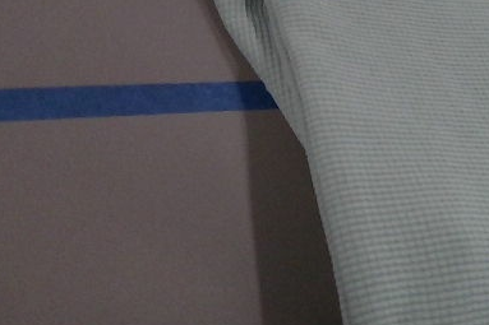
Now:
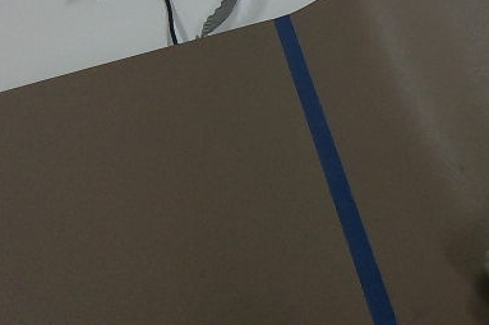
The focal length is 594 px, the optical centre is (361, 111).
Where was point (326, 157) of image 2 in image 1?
out of view
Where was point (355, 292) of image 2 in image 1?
out of view
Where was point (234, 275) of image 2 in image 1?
out of view
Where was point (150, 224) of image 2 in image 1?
out of view
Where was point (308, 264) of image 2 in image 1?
out of view
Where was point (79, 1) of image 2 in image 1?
out of view
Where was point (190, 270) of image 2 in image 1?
out of view
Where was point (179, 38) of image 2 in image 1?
out of view
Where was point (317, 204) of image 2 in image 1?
out of view
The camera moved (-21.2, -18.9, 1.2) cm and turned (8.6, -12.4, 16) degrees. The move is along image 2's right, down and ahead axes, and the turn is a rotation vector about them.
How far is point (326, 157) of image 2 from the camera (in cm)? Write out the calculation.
Match in image 1: out of view, so can't triangulate
Estimated depth ≈ 31.1 cm
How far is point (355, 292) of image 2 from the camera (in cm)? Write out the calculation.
Match in image 1: out of view, so can't triangulate
Estimated depth ≈ 27.4 cm
